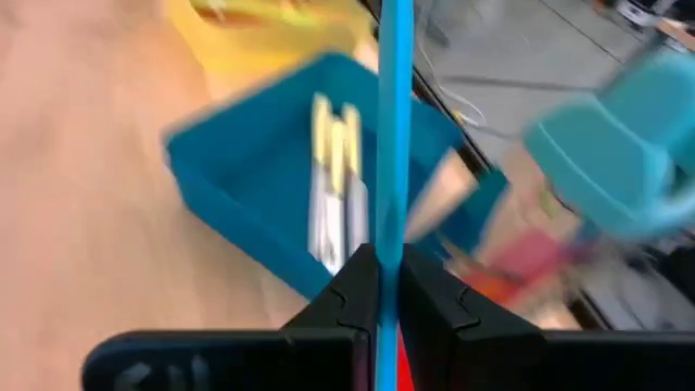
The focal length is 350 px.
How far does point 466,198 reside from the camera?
242 millimetres

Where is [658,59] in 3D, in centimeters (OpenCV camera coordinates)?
(12.7, -5.7, 14.3)

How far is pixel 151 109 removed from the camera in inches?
14.37

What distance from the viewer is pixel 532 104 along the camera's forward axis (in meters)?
2.69

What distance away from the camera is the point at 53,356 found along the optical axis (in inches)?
8.48

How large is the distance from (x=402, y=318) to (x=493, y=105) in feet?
8.79

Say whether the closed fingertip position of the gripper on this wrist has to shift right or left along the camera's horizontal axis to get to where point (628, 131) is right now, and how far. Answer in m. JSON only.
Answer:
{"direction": "right", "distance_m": 0.112}

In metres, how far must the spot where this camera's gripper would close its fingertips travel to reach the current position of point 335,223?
0.23

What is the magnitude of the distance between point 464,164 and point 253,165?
0.897ft

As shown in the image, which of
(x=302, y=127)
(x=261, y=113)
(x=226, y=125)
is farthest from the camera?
(x=302, y=127)

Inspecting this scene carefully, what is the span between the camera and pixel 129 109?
35.6 centimetres

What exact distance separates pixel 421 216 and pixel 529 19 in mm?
4521

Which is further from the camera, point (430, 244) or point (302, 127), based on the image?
point (302, 127)

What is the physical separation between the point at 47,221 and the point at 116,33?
275mm

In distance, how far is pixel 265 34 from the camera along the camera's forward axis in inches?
16.66

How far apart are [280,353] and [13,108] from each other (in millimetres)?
419

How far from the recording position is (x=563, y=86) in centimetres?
305.7

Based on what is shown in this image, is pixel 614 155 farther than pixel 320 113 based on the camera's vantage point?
No

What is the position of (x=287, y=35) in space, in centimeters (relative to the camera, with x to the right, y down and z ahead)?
(-7.8, -20.4, 44.2)

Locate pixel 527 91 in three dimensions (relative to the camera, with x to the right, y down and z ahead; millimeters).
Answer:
(1421, -841, 2795)

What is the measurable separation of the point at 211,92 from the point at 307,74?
0.387 feet

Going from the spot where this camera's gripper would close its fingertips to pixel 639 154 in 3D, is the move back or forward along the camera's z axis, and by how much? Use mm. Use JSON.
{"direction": "forward", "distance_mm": 43}

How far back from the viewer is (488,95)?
255.4cm

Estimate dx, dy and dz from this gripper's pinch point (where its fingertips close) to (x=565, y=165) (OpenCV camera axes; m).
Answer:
(0.097, -0.034, 0.065)

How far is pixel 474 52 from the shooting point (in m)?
2.91

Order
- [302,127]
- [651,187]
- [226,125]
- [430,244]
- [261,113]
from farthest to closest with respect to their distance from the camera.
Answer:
1. [302,127]
2. [261,113]
3. [226,125]
4. [430,244]
5. [651,187]

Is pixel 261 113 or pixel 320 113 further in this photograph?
pixel 320 113
